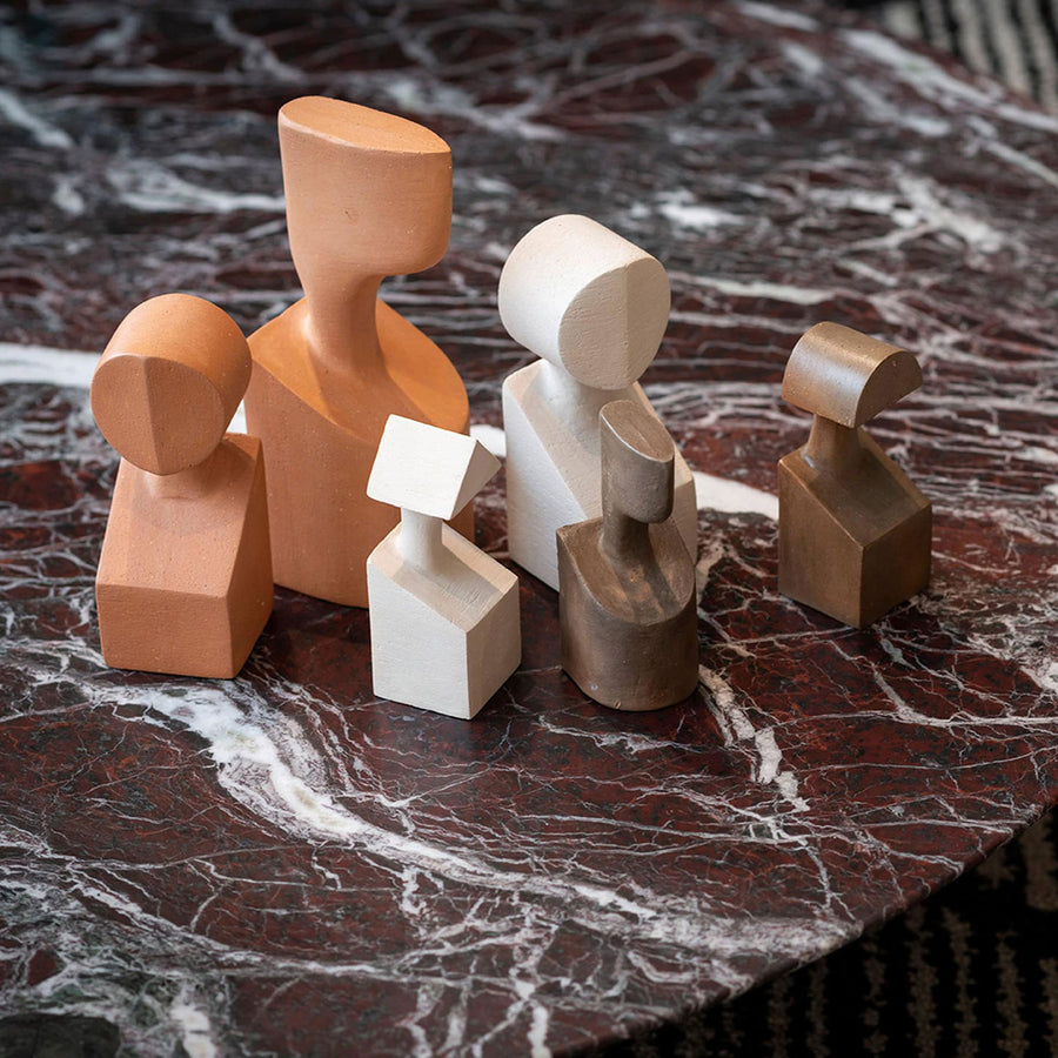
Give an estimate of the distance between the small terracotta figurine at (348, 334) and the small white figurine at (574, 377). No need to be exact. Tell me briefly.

Somewhere around 9 centimeters.

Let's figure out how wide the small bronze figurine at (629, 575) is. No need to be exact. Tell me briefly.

5 centimeters

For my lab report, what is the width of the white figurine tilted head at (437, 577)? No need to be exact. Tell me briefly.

About 5 centimeters across.

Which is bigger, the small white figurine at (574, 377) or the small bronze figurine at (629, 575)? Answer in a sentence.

I think the small white figurine.

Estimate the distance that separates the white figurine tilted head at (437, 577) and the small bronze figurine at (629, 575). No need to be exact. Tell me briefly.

About 7 centimeters, straight-line.

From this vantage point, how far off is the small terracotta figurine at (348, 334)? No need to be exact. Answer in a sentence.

The small terracotta figurine at (348, 334) sits about 88 centimeters away.

